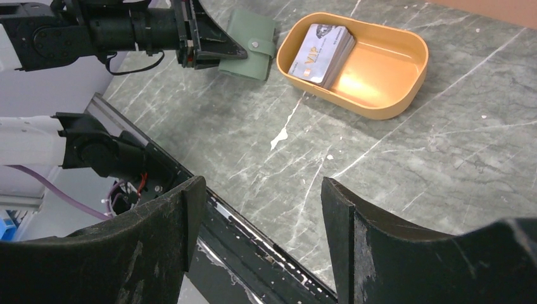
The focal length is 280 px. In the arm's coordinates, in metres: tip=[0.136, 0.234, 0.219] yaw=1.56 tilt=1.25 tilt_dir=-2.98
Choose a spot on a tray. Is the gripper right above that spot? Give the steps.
Tray: pixel (377, 85)
Spot straight below the gripper: (350, 219)
Gap right in the image ≈ 0.052 m
Gap up in the image ≈ 0.164 m
Image right, in the arm's axes = (cos(yaw), sin(yaw)) = (cos(1.56), sin(1.56)) = (0.011, 1.000)
Image up, in the arm's axes = (-sin(yaw), cos(yaw)) = (-1.000, 0.011)
Move = gap right * image right + gap up * image up = 0.052 * (0.011, 1.000) + 0.164 * (-1.000, 0.011) = (-0.163, 0.054) m
New position = tip + move = (0.136, 0.234) + (-0.163, 0.054) = (-0.027, 0.288) m
Length of the move = sqrt((-0.163)^2 + 0.054^2) = 0.172 m
Lined up (within 0.02 m)? 0.172 >= 0.02, so no
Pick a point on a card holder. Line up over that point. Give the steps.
Card holder: pixel (251, 26)
Spot straight below the gripper: (350, 219)
Gap right in the image ≈ -0.120 m
Gap up in the image ≈ 0.305 m
Image right, in the arm's axes = (cos(yaw), sin(yaw)) = (cos(1.56), sin(1.56)) = (0.011, 1.000)
Image up, in the arm's axes = (-sin(yaw), cos(yaw)) = (-1.000, 0.011)
Move = gap right * image right + gap up * image up = -0.120 * (0.011, 1.000) + 0.305 * (-1.000, 0.011) = (-0.306, -0.117) m
New position = tip + move = (0.136, 0.234) + (-0.306, -0.117) = (-0.170, 0.117) m
Length of the move = sqrt((-0.306)^2 + (-0.117)^2) = 0.328 m
Lined up to begin with (within 0.02 m)? 0.328 >= 0.02, so no
